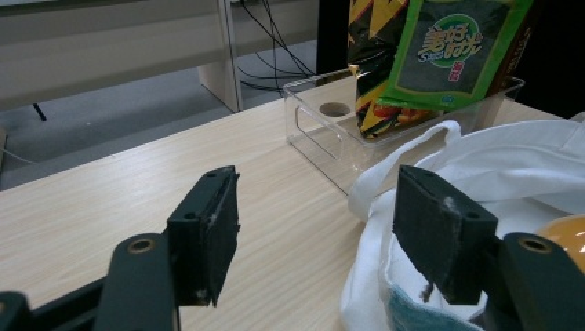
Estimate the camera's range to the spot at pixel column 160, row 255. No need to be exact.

Depth: 61 mm.

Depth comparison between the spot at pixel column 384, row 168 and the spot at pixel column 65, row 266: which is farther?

It would be the spot at pixel column 65, row 266.

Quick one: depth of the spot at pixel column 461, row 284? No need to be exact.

The depth is 72 mm.

